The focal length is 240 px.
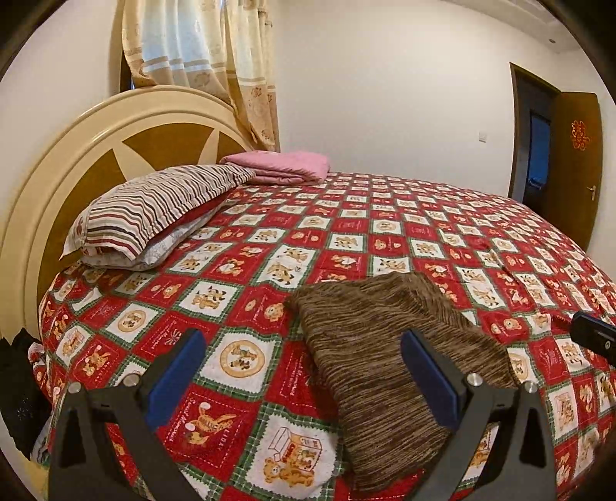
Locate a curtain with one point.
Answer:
[208,66]

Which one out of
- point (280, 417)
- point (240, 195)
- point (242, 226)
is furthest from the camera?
point (240, 195)

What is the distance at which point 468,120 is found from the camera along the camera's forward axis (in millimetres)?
1521

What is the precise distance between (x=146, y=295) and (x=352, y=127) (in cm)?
208.2

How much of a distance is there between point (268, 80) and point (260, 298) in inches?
71.69

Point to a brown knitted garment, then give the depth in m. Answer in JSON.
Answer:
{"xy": [377, 339], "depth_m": 0.235}

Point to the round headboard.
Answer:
(69, 154)

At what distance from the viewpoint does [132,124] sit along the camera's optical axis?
0.59 meters

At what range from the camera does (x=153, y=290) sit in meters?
0.35

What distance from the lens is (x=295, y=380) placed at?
0.22m

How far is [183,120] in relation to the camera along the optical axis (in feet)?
2.70

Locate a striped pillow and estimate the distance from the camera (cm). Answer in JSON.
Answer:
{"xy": [154, 208], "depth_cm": 39.8}

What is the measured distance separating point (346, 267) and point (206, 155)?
100.5 cm

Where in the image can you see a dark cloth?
[19,389]

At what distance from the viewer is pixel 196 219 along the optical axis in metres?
0.55

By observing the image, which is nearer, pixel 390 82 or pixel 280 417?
pixel 280 417

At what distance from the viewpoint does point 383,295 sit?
29.6cm

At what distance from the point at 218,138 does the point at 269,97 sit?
759 millimetres

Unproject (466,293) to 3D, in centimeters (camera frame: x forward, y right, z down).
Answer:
(33.3, 28.8, 5.4)

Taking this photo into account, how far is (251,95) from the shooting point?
1.28m

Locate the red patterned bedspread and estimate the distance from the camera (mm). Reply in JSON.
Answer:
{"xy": [347, 239], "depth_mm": 532}

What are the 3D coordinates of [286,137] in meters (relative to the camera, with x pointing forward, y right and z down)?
(1.948, -0.129, -1.150)

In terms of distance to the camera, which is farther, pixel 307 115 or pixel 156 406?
pixel 307 115
